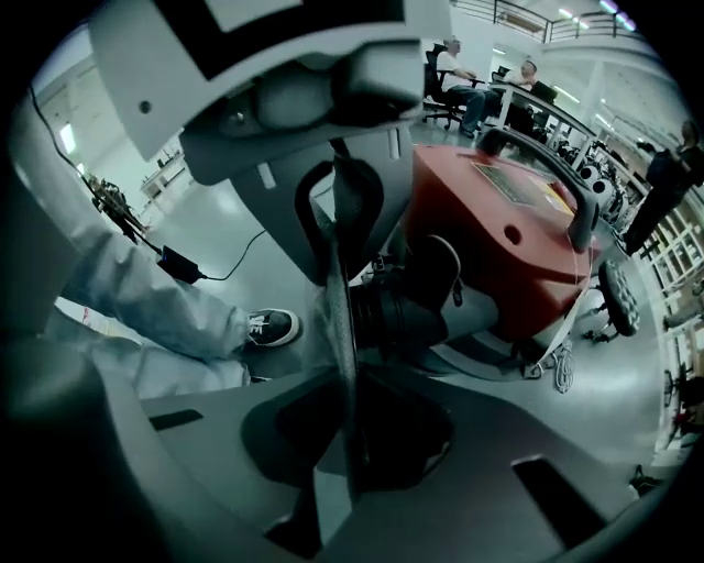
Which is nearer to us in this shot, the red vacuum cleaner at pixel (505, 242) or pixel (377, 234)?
The red vacuum cleaner at pixel (505, 242)
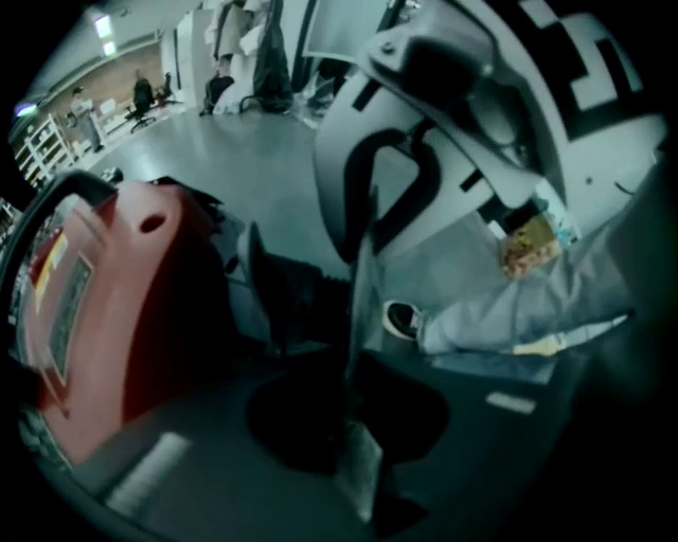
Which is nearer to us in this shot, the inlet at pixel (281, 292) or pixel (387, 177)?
The inlet at pixel (281, 292)
